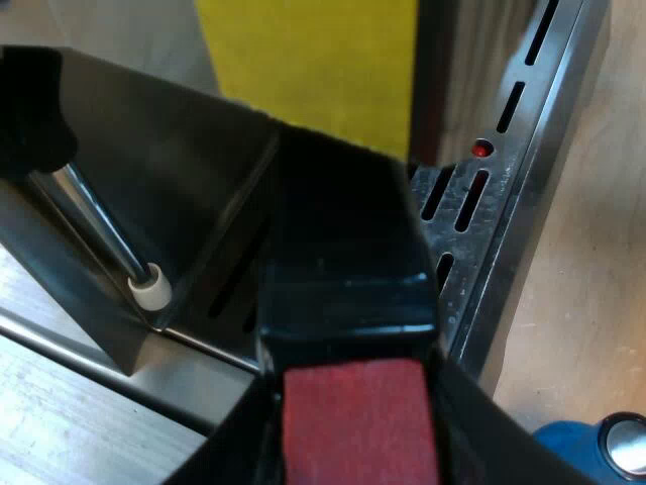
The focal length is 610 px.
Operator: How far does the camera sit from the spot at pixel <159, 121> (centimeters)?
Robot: 20.9
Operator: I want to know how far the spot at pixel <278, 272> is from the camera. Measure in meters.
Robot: 0.088
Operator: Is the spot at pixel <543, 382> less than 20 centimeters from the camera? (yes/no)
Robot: No.
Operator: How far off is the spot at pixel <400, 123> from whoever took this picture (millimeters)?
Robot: 72
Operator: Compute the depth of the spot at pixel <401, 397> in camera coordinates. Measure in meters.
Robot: 0.083
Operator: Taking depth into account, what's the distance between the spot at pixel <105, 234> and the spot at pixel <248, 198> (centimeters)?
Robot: 10.1
